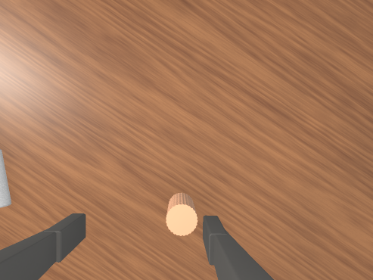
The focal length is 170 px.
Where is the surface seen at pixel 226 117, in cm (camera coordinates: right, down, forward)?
(2.8, -1.6, 13.1)

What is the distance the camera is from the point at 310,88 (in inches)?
5.32

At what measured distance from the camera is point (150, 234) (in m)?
0.123

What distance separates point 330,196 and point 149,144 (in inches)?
5.42

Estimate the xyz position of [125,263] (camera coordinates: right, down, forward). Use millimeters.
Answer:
(-45, 91, 120)

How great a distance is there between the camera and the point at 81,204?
0.398 ft

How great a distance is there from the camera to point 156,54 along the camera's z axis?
0.131m

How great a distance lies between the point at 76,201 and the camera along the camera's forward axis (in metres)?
0.121

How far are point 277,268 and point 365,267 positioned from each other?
6.4 centimetres

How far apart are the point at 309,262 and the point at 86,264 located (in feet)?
0.535

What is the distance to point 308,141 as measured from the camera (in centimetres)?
13.3

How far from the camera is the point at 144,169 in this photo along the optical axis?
0.411 ft

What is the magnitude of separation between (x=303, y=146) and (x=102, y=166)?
14.8 centimetres

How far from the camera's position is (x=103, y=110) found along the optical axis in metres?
0.126

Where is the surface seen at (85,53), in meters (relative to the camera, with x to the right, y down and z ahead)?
(-0.076, -0.064, 0.128)

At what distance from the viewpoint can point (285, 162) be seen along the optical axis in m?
0.131
